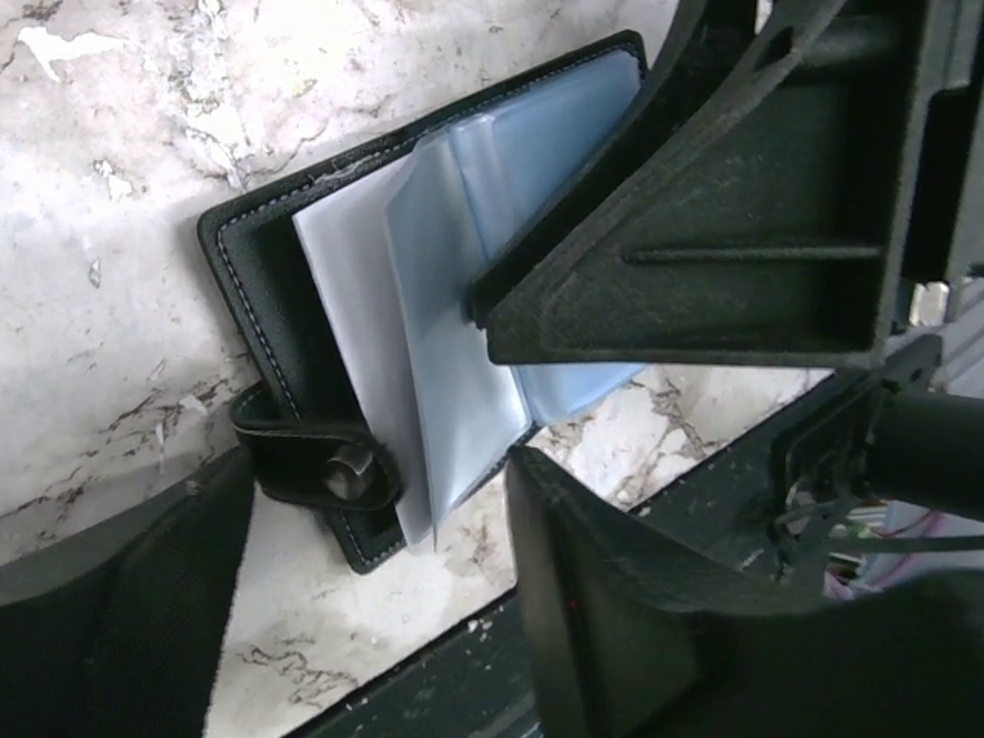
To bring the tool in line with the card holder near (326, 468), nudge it left.
